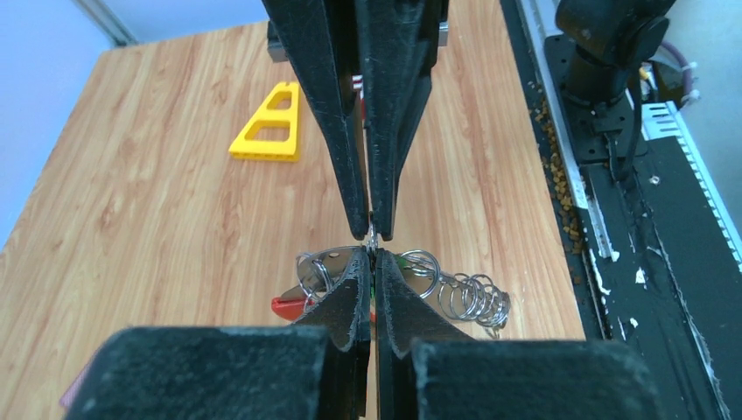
How far in front of the tool tip does the small yellow block sit along the tool axis, ignoring sideways offset?
29.4 cm
For alignment with the small yellow block, what lateral step should the arm take?
left 16.7 cm
